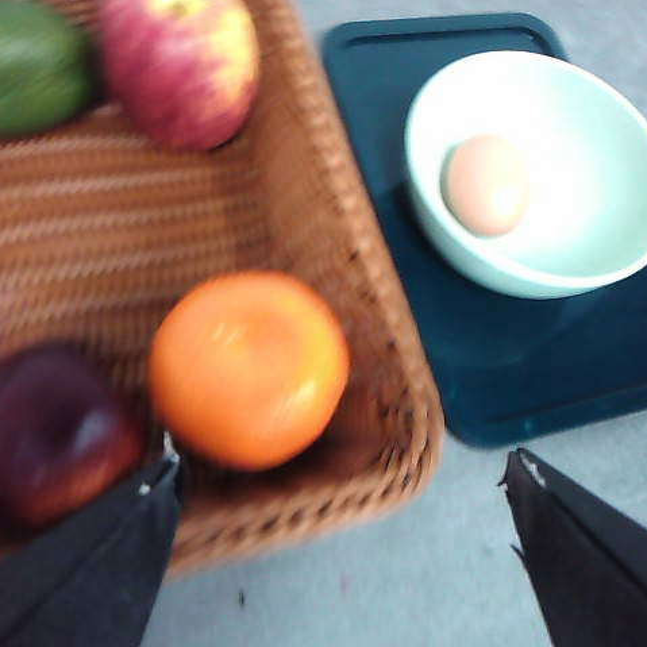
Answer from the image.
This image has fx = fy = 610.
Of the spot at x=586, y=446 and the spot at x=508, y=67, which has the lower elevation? The spot at x=586, y=446
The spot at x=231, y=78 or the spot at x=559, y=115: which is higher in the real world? The spot at x=231, y=78
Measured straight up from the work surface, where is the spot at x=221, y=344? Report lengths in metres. Roughly 0.069 meters
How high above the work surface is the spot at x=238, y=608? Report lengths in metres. Roughly 0.000 meters
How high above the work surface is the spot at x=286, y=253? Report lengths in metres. Roughly 0.018 meters
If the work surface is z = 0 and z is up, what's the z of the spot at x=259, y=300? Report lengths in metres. Roughly 0.068 meters
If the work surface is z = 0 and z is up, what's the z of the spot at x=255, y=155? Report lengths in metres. Roughly 0.016 meters
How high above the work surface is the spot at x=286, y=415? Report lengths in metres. Roughly 0.067 meters
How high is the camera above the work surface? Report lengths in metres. Roughly 0.284 meters
